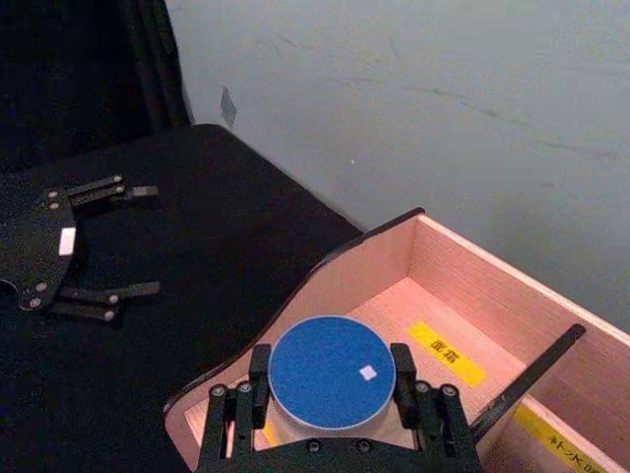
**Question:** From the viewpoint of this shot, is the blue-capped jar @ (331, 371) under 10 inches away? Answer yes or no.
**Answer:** yes

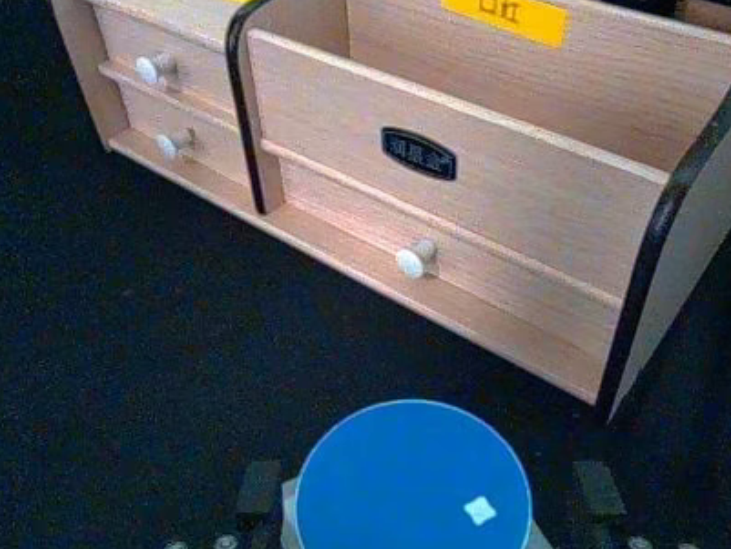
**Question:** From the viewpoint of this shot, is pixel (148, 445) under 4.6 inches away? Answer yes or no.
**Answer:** no

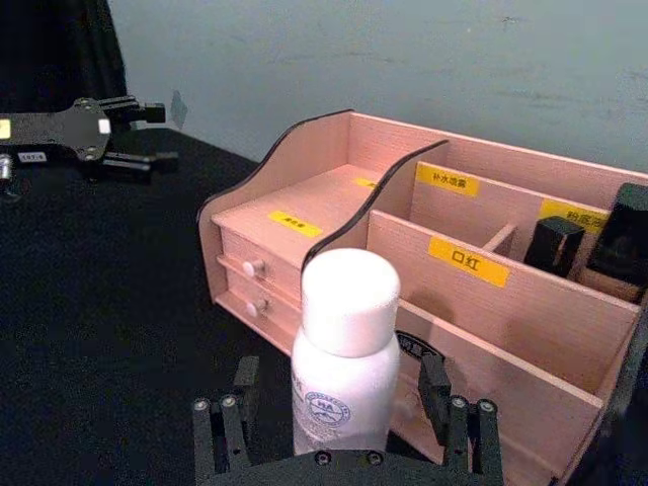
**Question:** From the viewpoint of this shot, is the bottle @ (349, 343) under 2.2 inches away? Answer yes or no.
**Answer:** no

